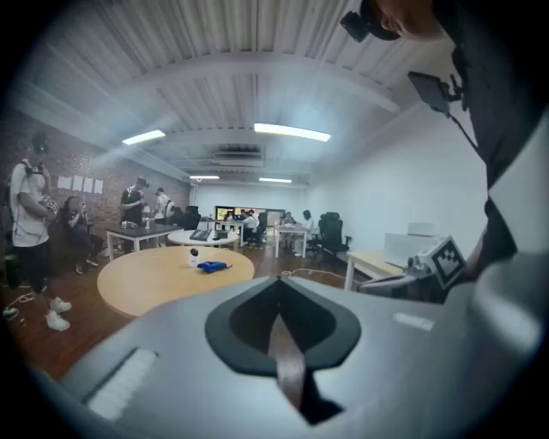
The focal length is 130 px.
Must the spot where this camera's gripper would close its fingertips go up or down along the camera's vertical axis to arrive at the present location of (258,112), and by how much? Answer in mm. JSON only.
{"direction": "up", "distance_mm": 1962}

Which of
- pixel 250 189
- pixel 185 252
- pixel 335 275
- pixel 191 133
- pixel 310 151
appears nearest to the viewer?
pixel 185 252

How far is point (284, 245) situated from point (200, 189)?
4081 mm

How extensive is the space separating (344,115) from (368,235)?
2.233m

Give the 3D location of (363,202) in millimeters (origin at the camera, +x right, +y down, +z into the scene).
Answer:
(1723, -248, 2210)

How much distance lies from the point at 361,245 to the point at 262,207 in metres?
3.818

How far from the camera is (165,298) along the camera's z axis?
0.374 metres

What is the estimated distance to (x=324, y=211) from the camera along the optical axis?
375.1cm

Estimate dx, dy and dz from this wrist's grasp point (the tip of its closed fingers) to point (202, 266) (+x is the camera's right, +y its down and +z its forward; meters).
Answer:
(-0.429, 0.244, 0.566)

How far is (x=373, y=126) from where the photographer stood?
1.732 metres

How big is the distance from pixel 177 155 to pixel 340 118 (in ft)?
15.120

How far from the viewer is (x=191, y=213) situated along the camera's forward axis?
2475mm

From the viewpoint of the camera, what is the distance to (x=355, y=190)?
2.442m

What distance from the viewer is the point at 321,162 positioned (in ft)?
13.391

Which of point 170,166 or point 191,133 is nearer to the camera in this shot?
point 191,133

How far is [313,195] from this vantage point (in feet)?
15.171

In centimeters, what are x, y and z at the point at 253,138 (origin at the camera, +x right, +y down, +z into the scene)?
(-43.2, -164.6, 250.8)

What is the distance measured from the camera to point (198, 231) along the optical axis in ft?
4.795

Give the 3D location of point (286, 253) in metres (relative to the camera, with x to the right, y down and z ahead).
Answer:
(0.335, 1.037, 3.467)

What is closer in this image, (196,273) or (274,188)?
(196,273)

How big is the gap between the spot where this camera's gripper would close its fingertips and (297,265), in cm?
278.3

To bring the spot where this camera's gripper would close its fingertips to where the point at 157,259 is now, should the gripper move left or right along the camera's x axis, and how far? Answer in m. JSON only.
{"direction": "left", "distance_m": 0.818}

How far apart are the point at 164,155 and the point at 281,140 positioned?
384.7cm

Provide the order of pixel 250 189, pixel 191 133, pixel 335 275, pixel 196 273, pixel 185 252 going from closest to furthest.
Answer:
pixel 196 273 → pixel 185 252 → pixel 335 275 → pixel 191 133 → pixel 250 189

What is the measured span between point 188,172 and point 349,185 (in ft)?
18.581

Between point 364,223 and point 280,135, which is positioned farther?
point 280,135

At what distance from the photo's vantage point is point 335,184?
3220mm
